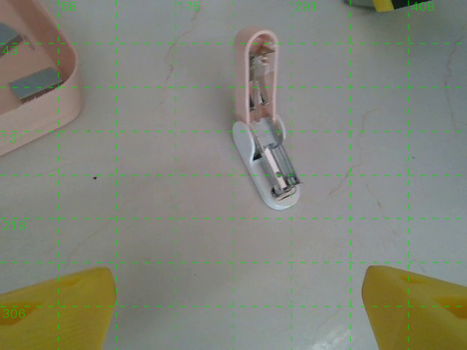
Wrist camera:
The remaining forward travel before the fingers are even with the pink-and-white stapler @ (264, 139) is 10.9 cm.
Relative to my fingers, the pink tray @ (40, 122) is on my left.
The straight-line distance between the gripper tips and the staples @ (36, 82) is 17.3 cm.
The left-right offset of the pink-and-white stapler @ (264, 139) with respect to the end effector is 1.7 cm to the right.
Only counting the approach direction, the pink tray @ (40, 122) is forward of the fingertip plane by 8.3 cm.
